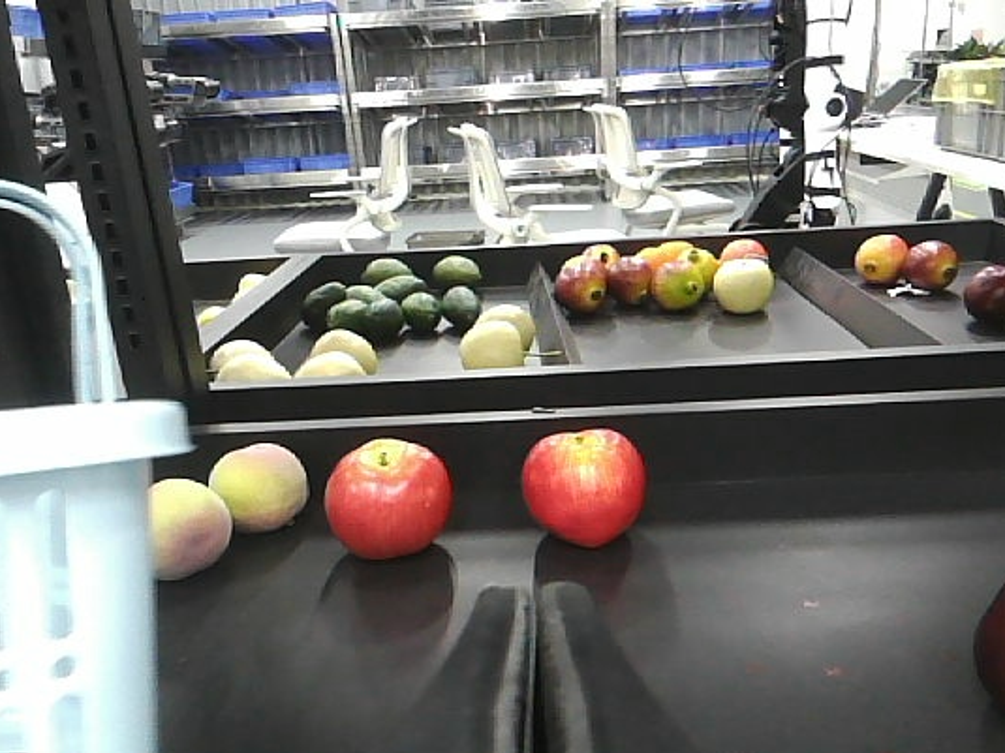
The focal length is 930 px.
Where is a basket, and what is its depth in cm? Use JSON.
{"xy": [44, 590], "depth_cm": 31.7}
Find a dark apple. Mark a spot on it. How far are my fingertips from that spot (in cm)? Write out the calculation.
Where the fingertips would meet: pixel (531, 655), depth ≈ 12.0 cm
Dark apple: pixel (996, 290), depth ≈ 117.7 cm
Ahead = object depth − fingertip depth = 117.7 − 12.0 = 105.7 cm
Right of the fingertips ≈ 58.5 cm
Down from the fingertips ≈ -19.8 cm
Total distance = √(ahead² + right² + down²) = √(105.7² + 58.5² + (-19.8)²) = 122.4 cm
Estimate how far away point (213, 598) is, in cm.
69.8
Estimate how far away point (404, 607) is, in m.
0.672
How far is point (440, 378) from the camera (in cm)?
92.8
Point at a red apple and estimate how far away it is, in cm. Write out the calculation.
Pixel: (387, 502)
Edge pixels: (325, 498), (451, 498)
Span in pixels = 451 − 325 = 126 px
Real span ≈ 9.7 cm
Depth = focal length × real span ÷ span in pixels = 930 × 9.7 ÷ 126 = 71.6 cm
